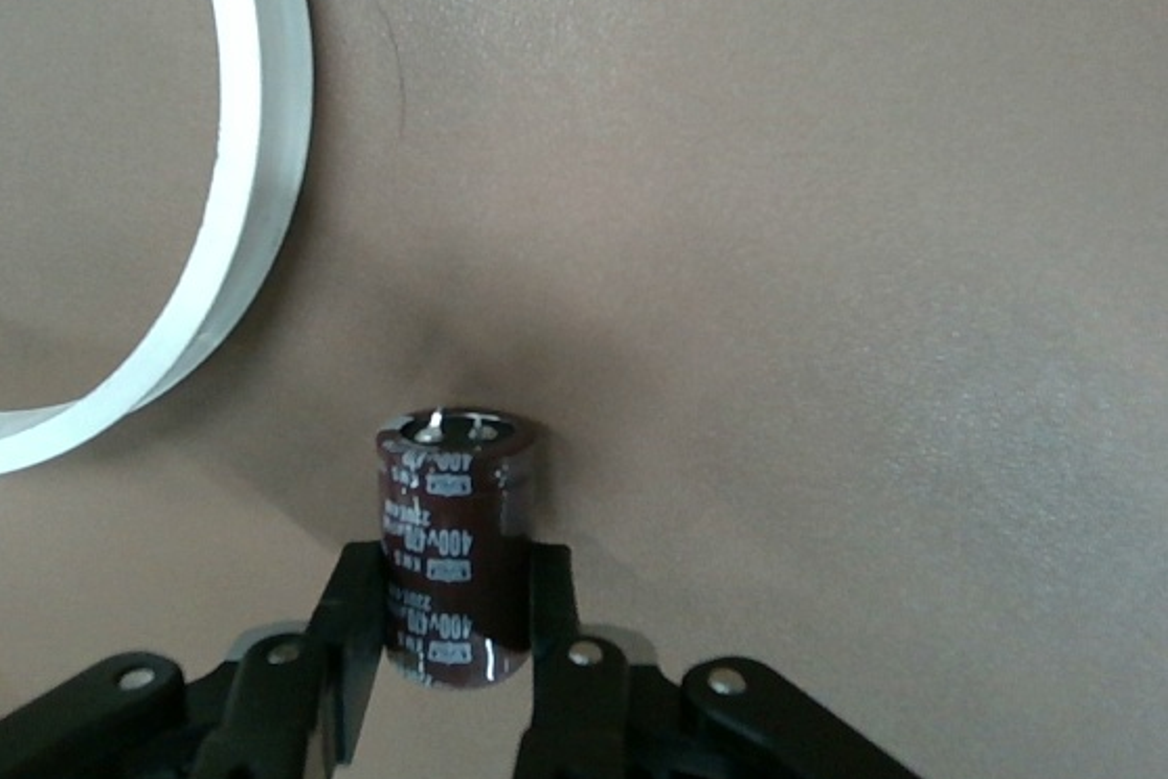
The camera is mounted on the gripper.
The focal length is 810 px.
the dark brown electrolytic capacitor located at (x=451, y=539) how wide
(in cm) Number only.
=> 2.6
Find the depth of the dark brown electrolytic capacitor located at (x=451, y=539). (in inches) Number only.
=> 5.5
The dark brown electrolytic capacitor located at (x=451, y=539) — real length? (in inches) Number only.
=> 2.0
